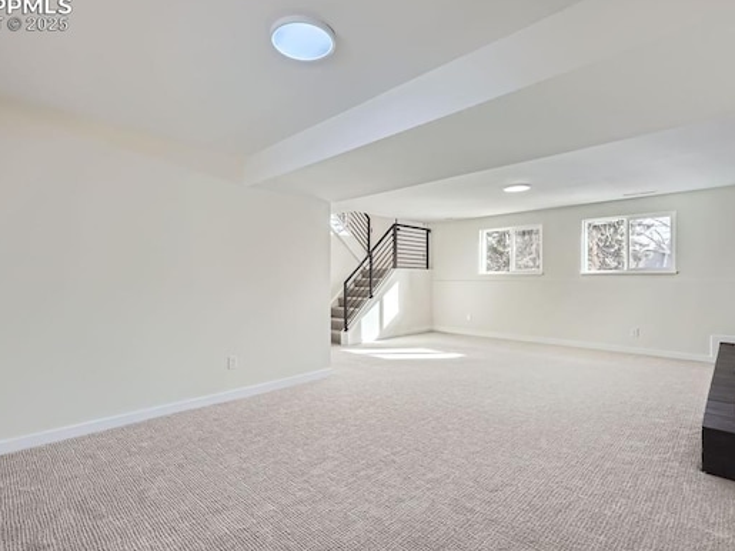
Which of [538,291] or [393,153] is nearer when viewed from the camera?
[393,153]

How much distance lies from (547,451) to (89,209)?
12.0 feet

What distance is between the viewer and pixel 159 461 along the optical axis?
96.8 inches

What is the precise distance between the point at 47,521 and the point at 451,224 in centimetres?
789

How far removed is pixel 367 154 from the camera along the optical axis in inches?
117

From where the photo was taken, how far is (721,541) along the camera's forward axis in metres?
1.79

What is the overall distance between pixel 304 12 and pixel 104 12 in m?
0.90

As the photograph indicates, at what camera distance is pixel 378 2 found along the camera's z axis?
1.77 meters

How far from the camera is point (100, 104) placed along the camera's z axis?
8.80ft

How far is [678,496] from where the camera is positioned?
7.10 feet

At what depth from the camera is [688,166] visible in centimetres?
449

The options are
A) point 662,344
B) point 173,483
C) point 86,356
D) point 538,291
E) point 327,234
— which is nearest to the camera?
point 173,483

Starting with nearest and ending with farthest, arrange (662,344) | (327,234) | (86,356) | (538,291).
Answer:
(86,356) < (327,234) < (662,344) < (538,291)

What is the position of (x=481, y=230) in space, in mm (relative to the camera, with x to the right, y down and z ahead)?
(2259, -890, 8183)

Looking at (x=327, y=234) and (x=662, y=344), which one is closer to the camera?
(x=327, y=234)

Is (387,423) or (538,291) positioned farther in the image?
(538,291)

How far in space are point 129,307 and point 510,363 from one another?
457 cm

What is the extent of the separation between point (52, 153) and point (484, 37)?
114 inches

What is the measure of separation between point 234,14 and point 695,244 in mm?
6440

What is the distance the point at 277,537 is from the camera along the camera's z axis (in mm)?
1750

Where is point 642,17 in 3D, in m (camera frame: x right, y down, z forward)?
(1.10, -1.03, 1.70)

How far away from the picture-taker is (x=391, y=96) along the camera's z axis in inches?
101

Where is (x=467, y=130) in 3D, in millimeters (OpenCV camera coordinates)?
(609, -890, 2535)
